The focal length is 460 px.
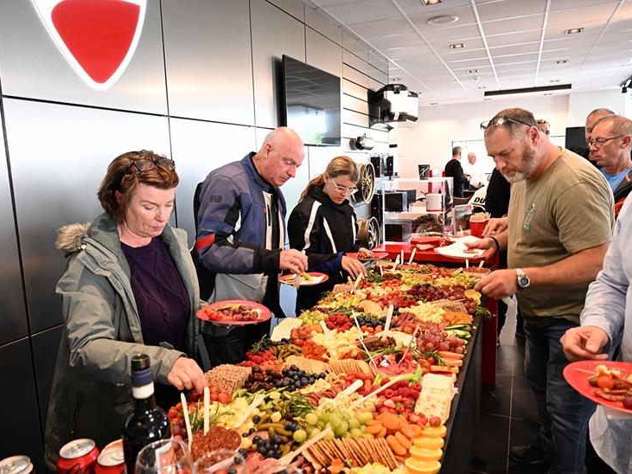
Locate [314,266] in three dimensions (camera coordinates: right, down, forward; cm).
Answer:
(-1, 21, 323)

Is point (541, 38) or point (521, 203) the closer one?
point (521, 203)

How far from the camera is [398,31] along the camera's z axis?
6831mm

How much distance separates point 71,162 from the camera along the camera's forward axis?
2596 mm

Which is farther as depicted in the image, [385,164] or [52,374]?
[385,164]

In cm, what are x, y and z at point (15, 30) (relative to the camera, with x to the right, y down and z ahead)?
(-151, -103, 226)

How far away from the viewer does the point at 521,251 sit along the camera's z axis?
2.65 meters

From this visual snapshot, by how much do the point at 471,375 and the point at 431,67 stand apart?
8778mm

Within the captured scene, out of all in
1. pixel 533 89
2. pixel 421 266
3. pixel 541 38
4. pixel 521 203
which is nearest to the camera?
pixel 521 203

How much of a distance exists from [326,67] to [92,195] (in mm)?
4392

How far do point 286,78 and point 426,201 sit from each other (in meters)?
2.19

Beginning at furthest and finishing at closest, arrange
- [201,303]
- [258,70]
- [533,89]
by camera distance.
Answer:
[533,89] → [258,70] → [201,303]

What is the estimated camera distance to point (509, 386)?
4207 millimetres

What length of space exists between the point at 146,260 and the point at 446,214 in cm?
393

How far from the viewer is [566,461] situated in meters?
2.49

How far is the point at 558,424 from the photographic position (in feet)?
8.13

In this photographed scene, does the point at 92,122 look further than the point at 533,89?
No

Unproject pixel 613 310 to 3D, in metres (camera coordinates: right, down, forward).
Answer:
(1.08, 0.27, 1.70)

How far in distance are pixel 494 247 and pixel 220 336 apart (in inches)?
82.2

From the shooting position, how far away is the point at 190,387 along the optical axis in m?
1.48

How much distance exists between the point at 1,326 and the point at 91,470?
1.55 meters

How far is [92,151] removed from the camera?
273cm

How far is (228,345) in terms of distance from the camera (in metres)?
2.51
